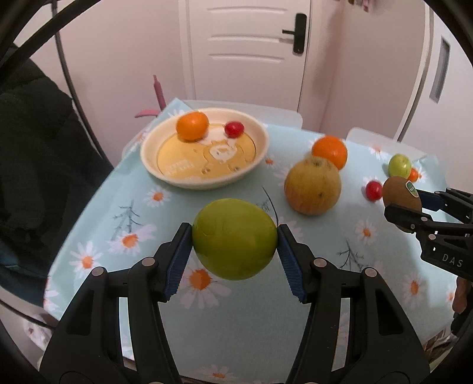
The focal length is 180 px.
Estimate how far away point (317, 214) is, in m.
0.198
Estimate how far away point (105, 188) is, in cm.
21.8
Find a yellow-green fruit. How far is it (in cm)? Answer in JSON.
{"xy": [312, 184], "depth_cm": 18.1}
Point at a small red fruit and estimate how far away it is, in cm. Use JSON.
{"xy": [233, 128], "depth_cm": 30.0}
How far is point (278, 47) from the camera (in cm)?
85.8
